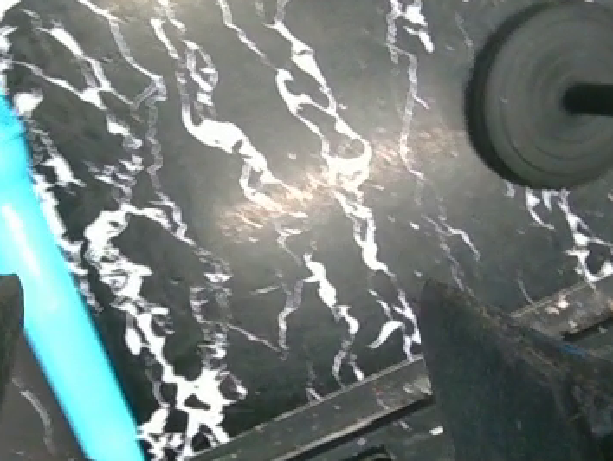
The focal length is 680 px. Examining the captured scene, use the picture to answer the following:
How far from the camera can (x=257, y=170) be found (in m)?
0.380

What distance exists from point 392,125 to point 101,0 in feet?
0.571

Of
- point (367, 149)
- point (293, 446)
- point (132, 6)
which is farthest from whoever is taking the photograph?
point (293, 446)

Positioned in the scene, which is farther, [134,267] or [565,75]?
[565,75]

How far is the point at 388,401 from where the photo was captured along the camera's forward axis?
0.441m

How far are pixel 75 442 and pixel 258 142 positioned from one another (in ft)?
0.674

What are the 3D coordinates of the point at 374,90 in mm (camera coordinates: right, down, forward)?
(38, -79, 387)

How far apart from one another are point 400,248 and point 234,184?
0.108m

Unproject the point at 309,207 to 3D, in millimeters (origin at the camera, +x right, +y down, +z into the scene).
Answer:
(1, -14, 392)

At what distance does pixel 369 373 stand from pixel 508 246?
0.115 meters

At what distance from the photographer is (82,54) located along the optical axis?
0.341 metres

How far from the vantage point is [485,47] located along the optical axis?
397 mm

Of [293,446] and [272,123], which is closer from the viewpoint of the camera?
[272,123]

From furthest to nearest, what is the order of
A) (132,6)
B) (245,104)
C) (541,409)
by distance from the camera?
1. (245,104)
2. (132,6)
3. (541,409)

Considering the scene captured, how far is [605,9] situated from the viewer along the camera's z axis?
1.318ft

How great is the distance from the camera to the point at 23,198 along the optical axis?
0.318 m

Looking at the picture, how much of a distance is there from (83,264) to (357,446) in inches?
8.25

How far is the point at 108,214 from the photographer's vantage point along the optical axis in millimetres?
364

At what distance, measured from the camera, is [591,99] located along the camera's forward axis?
38.1 centimetres

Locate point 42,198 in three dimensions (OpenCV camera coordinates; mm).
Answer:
(-142, -17, 352)

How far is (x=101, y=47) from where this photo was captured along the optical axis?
0.343 metres

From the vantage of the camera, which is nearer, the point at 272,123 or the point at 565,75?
the point at 272,123

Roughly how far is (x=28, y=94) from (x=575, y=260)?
13.47 inches
